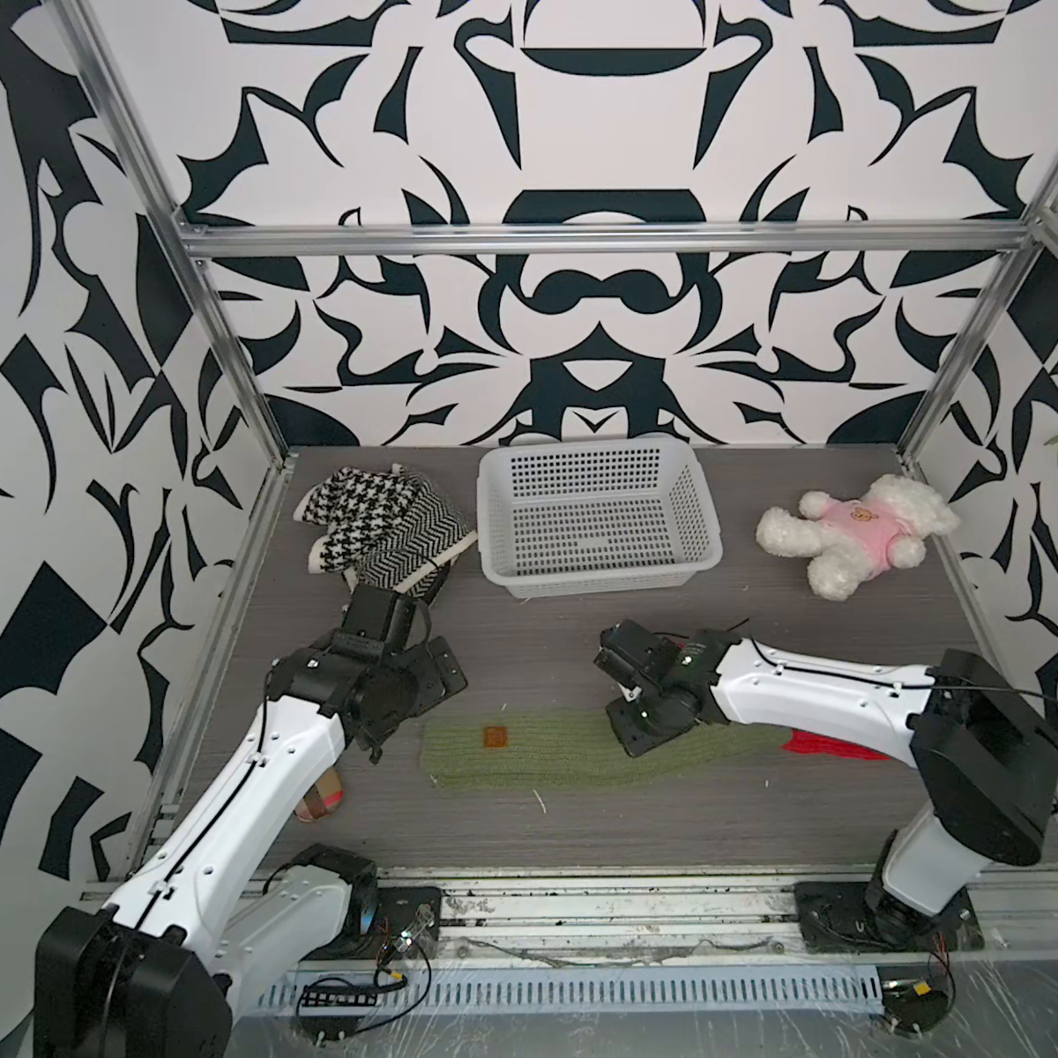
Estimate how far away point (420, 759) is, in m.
0.858
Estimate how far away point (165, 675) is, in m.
0.935
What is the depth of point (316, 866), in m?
0.653
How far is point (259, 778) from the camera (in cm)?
48.2
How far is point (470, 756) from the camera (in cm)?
86.2
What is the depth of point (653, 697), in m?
0.704
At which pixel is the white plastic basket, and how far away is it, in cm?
(553, 523), 111.3 cm
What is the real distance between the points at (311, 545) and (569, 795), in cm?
49.6
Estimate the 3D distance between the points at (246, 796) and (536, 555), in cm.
63.6
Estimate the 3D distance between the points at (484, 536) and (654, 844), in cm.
46.1
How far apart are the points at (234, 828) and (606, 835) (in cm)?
49.2
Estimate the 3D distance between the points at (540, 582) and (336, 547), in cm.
29.6
